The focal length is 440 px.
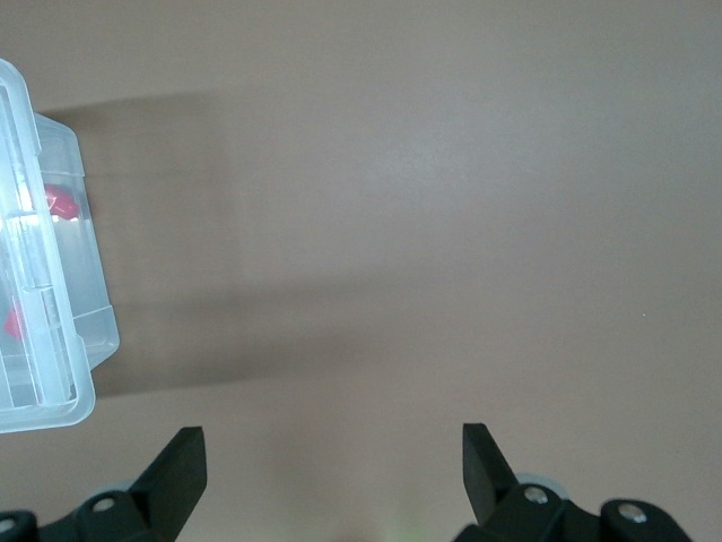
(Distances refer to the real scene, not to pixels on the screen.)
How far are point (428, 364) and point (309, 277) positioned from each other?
0.218m

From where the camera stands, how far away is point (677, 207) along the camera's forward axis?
601mm

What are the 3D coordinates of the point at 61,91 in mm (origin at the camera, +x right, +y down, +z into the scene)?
(-420, -252, 611)

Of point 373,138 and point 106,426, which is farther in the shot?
point 106,426

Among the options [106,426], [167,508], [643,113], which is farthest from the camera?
[106,426]

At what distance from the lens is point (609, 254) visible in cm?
61.3

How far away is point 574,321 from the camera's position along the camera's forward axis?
0.629 meters

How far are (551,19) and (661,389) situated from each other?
1.794 ft

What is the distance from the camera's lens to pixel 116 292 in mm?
646

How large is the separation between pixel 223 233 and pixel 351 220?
18.7cm

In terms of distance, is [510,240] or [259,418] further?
[259,418]

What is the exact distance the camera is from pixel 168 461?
0.408 ft

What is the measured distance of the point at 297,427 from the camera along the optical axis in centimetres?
66.8

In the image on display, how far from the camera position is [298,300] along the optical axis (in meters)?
0.640

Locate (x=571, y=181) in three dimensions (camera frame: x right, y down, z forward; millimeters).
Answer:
(291, -124, 602)

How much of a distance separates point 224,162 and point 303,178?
11.4cm

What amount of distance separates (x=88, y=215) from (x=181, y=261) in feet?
0.461

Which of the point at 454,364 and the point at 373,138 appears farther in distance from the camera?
the point at 454,364

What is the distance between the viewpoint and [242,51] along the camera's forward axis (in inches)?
23.45

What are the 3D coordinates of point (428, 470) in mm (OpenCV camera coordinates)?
(104, 307, 669)

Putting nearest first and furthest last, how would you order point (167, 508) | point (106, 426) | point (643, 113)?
point (167, 508), point (643, 113), point (106, 426)

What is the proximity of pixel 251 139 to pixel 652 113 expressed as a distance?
549 millimetres

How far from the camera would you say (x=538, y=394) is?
64.6 cm
